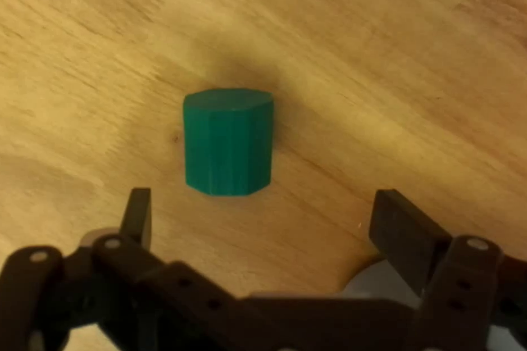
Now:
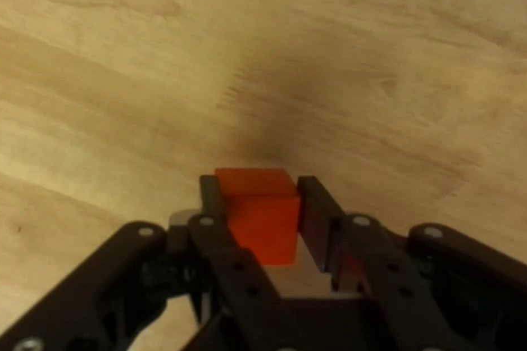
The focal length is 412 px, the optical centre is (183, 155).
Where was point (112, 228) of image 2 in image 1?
[287, 152]
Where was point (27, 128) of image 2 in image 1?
[224, 10]
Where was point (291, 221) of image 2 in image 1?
moved
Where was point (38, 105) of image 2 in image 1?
out of view
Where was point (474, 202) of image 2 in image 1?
out of view
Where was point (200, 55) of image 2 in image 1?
out of view
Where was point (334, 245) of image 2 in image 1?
on the gripper
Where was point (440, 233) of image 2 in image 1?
on the gripper
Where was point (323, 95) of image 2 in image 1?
out of view
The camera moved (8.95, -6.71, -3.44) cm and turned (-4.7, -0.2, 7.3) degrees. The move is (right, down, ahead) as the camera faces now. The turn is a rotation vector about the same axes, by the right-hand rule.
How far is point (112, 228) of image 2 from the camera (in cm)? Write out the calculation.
In image 1: (287, 152)
Lens distortion: small
Corrected for the turn = (287, 152) rotated by (4.7, 0.2, -7.3) degrees = (286, 105)
Disparity in x = 286 - 112 = 174 px
Pixels from centre = 286 - 183 = 103 px
Depth = (focal length * move right - pixels from centre * move ahead) / disparity = (412 * 8.95 - 103 * (-3.44)) / 174 = (3687.4 - (-354.32)) / 174 = 4041.72 / 174 = 23.2 cm
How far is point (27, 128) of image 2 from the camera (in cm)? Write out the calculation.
In image 1: (224, 10)
Lens distortion: small
Corrected for the turn = (224, 10) rotated by (4.7, 0.2, -7.3) degrees = (205, -33)
Disparity in x = 205 - 27 = 178 px
Pixels from centre = 205 - 183 = 22 px
Depth = (focal length * move right - pixels from centre * move ahead) / disparity = (412 * 8.95 - 22 * (-3.44)) / 178 = (3687.4 - (-75.68)) / 178 = 3763.08 / 178 = 21.1 cm
